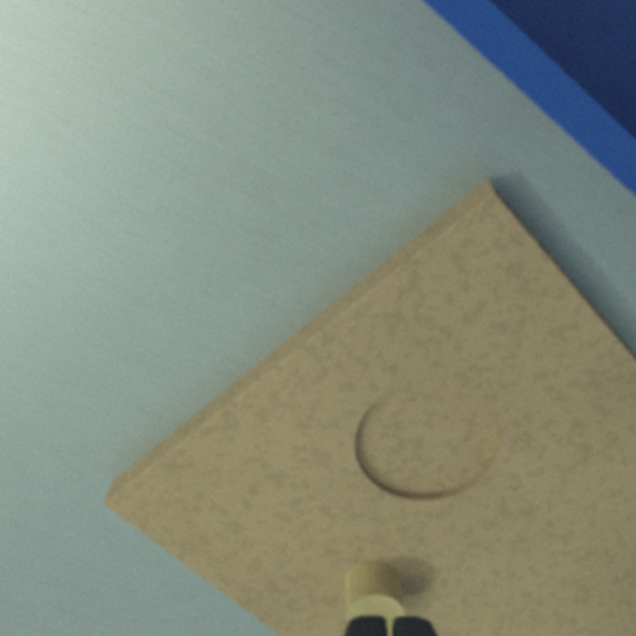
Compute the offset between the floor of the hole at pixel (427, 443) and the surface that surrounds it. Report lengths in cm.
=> 0.3cm.
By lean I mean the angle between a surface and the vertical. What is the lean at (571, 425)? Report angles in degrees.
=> 90°.
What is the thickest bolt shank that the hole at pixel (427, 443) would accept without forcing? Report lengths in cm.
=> 4.1cm.
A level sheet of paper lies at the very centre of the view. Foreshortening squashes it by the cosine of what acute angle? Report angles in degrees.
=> 28°.
